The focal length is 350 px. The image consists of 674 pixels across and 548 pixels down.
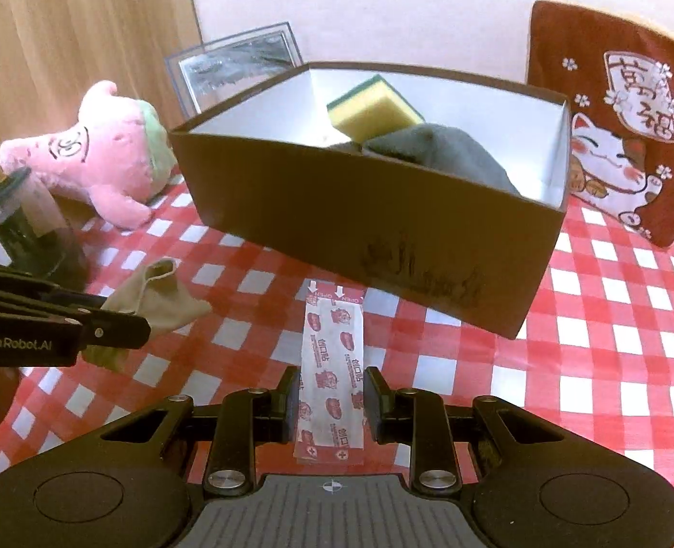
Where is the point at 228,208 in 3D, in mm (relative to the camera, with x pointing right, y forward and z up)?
(-103, 331, 64)

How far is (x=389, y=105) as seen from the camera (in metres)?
0.326

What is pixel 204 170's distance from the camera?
30.9 cm

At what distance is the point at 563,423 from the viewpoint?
18.9cm

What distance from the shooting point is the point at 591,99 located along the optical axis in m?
0.270

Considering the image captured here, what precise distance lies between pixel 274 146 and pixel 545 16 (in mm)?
316

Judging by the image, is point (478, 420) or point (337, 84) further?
point (337, 84)

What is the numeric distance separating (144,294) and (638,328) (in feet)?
1.233

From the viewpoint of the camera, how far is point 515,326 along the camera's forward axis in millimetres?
228

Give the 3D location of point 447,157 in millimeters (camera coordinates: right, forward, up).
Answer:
(101, 305, 107)

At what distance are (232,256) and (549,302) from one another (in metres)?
0.293

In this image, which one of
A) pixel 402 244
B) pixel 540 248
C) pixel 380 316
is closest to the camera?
pixel 540 248

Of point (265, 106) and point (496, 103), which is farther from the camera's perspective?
point (265, 106)

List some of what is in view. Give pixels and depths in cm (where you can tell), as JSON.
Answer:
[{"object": "table", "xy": [621, 317], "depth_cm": 23.4}, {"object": "sock", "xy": [160, 296], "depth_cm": 20.0}, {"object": "red lucky-cat cushion", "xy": [621, 116]}]

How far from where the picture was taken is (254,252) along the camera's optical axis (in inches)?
13.45

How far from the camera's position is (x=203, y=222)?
1.250 ft

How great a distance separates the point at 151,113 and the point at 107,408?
1.230 ft

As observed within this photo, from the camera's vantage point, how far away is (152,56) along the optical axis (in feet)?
1.565
